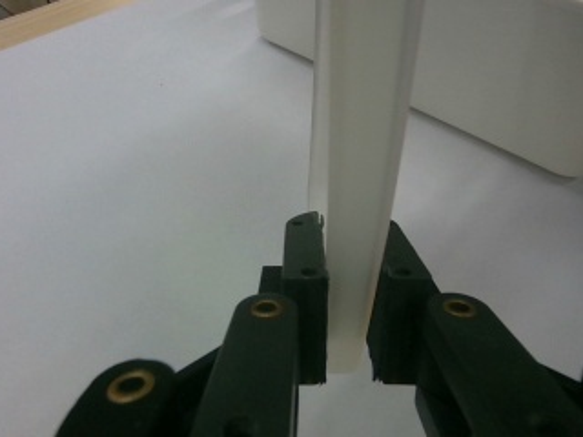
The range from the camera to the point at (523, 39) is 19.4 centimetres.
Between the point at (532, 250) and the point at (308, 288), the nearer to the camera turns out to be the point at (308, 288).
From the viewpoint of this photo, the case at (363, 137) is 6.4 centimetres away.
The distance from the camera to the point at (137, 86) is 28.8 centimetres.
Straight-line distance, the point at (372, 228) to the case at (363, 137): 1.9 centimetres.
